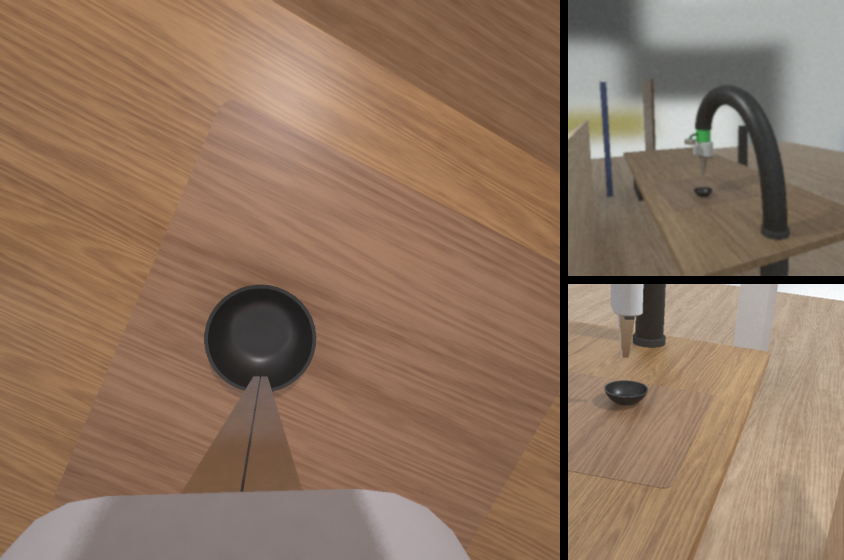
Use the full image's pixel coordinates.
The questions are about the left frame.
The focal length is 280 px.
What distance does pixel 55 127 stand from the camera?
8.90 inches

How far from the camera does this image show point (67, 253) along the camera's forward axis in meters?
0.238

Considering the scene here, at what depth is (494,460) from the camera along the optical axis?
10.78 inches

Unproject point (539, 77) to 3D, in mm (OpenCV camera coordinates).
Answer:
(418, -327, 452)

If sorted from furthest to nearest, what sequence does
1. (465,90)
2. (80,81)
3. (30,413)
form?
1. (465,90)
2. (30,413)
3. (80,81)

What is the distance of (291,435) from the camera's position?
0.263 metres

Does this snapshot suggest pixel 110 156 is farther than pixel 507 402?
No

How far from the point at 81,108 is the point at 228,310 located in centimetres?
20.1

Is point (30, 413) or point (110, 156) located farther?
point (30, 413)

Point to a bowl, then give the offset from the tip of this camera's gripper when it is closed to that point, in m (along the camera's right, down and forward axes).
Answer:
[260,337], offset (-0.007, -0.008, 0.092)

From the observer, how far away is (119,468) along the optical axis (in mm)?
260

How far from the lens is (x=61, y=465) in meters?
0.259

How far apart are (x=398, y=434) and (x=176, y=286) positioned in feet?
0.814

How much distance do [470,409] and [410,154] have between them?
24.2cm

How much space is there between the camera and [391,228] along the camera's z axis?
24.4 cm

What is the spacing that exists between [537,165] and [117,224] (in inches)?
14.36

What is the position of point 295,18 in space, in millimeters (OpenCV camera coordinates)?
(12, -208, 224)

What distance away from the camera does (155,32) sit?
0.221m
